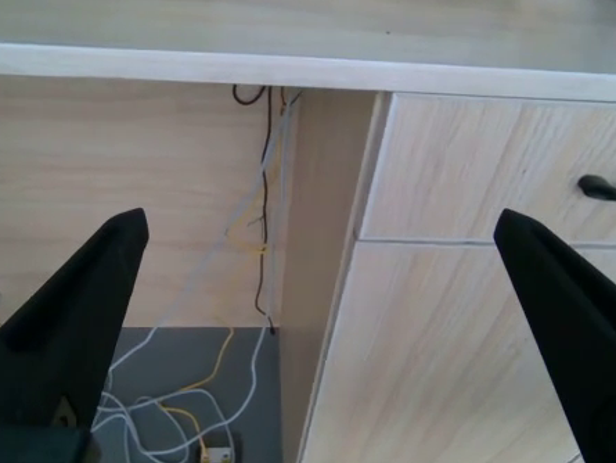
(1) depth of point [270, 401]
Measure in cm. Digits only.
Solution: 109.3
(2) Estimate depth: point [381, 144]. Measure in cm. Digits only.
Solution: 29.3
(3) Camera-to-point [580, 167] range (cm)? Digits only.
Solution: 31.6
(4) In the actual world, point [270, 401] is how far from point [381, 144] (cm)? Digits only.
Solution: 93.3
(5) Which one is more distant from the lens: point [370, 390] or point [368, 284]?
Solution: point [370, 390]
